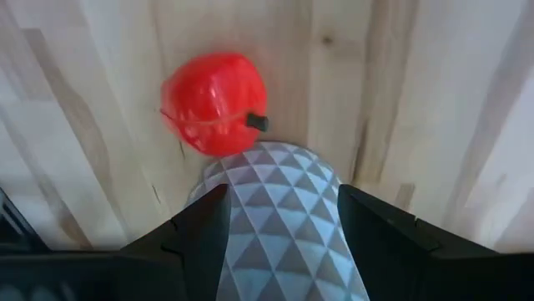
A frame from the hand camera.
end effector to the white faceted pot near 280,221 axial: 1.4 centimetres
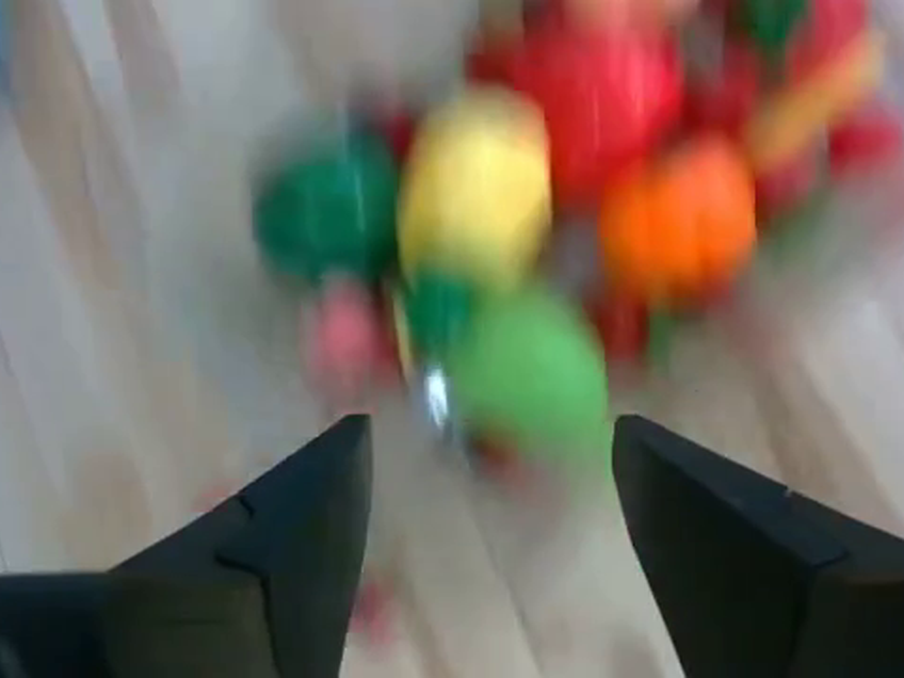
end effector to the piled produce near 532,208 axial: 9.2 centimetres
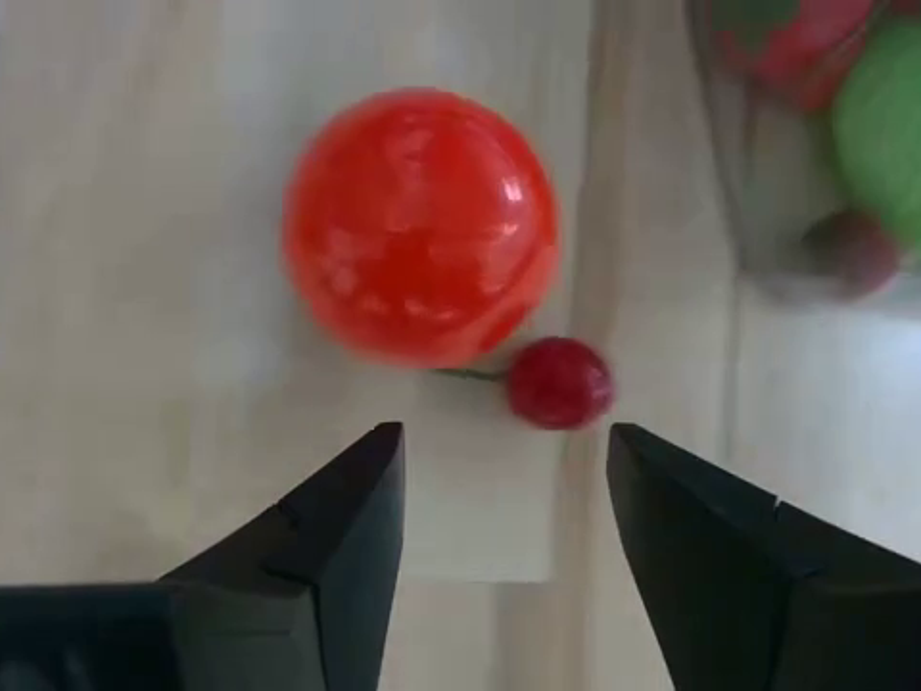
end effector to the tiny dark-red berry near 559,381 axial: 2.9 centimetres
